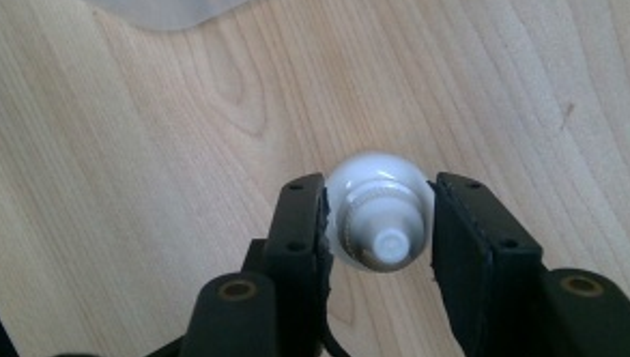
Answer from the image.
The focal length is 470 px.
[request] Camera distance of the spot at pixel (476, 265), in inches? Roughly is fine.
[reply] I'd estimate 3 in.
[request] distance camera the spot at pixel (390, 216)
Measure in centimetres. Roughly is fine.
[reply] It's roughly 9 cm from the lens.
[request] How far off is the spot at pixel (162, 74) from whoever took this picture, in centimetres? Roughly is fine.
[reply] Maybe 17 cm.
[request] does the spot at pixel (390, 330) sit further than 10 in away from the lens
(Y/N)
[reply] N
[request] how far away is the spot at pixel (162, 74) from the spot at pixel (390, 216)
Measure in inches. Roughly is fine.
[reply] Best guess: 4 in.
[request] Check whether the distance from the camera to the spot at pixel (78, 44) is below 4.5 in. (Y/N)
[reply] N
